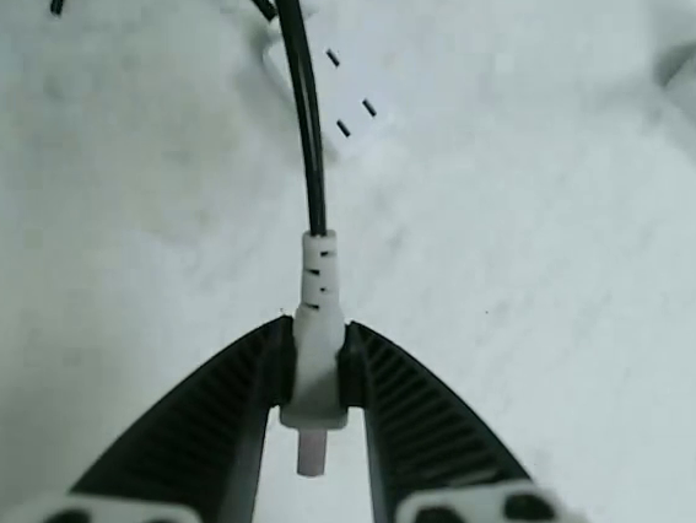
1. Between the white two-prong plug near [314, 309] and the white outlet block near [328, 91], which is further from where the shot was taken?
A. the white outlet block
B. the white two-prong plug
A
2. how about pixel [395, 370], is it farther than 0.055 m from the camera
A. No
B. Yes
B
